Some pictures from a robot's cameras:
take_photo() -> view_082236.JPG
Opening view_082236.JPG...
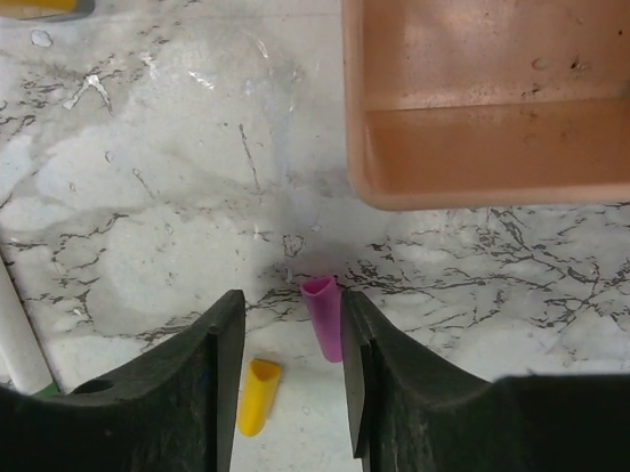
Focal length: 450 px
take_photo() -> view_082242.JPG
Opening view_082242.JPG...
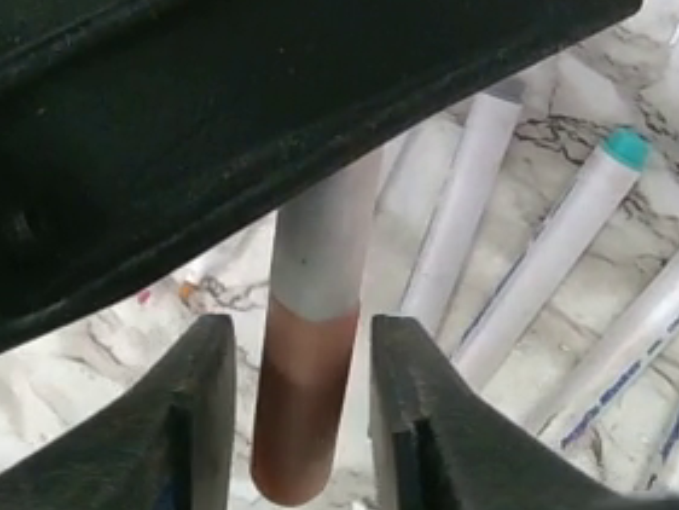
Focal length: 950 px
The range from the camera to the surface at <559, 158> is 255 mm.
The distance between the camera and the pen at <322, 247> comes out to 117 mm.
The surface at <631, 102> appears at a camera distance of 244 mm.
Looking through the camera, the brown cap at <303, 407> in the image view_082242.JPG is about 128 mm away.
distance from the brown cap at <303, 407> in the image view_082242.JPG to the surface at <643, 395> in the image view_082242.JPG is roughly 151 mm
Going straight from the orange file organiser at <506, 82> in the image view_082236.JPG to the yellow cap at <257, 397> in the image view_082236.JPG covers 138 mm.
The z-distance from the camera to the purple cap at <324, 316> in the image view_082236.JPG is 165 mm.
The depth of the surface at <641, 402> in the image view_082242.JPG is 252 mm.
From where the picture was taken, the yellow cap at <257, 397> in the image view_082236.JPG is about 171 mm away.
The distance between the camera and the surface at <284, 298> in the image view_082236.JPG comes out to 166 mm.
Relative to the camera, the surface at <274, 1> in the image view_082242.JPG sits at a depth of 96 mm.
